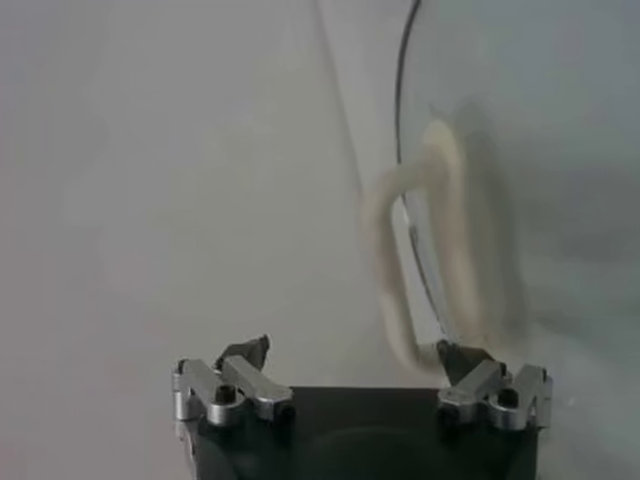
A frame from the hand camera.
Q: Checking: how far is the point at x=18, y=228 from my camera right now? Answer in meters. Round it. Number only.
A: 0.51
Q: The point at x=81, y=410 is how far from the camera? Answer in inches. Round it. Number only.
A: 22
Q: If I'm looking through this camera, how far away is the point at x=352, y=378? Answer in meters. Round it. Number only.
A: 0.60
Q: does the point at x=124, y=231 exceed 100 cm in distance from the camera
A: No
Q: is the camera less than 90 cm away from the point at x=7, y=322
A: Yes
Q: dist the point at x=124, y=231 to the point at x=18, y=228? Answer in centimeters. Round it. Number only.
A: 12
